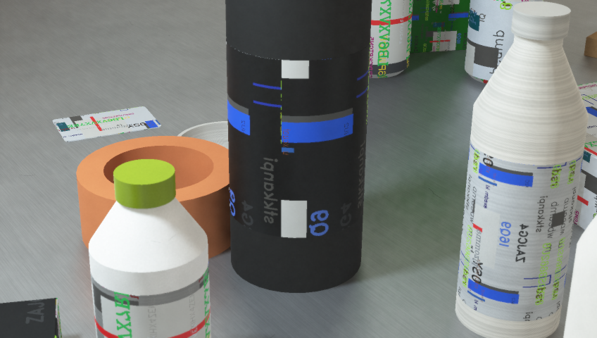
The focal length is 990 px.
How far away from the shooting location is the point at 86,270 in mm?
655

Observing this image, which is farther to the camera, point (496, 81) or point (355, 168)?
point (355, 168)

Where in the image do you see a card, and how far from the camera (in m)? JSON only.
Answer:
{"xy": [105, 124], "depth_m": 0.882}

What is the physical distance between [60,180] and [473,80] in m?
0.436

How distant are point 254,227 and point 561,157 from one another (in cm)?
19.4

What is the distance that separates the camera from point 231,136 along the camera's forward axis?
2.019 feet

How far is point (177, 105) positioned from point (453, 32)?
331 mm

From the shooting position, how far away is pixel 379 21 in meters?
0.972

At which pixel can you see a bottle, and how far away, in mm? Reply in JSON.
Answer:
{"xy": [149, 260], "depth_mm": 479}

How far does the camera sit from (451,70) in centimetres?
102.8

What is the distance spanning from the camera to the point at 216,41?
1.107 m

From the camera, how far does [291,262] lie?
24.49 inches

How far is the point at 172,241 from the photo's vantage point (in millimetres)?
484

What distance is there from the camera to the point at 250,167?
0.606 m

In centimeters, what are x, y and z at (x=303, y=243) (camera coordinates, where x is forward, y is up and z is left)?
(61.7, -4.7, -0.3)

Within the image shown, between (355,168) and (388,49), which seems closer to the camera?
(355,168)

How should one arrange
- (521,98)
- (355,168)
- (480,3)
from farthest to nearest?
(480,3) > (355,168) > (521,98)

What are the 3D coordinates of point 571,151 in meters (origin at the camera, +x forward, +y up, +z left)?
(0.538, 0.010, -0.148)

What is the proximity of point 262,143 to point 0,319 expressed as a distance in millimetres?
180
